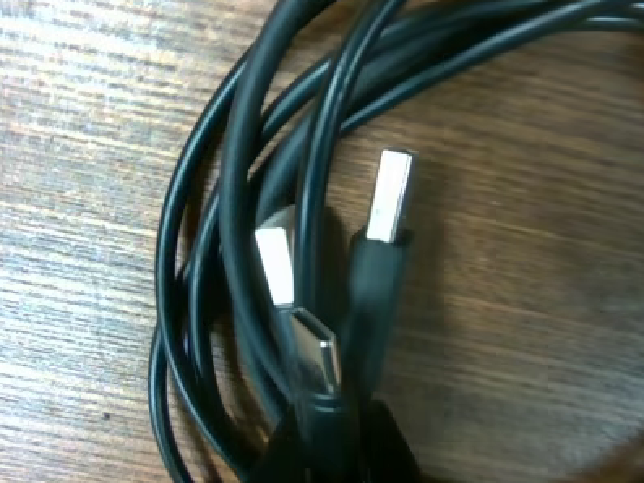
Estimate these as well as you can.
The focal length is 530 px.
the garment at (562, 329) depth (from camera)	Not in the image.
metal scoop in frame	False.
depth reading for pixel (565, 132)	3 in.
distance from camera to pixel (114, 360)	4 in.
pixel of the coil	(234, 143)
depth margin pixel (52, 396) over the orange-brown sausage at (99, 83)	No orange-brown sausage in view.
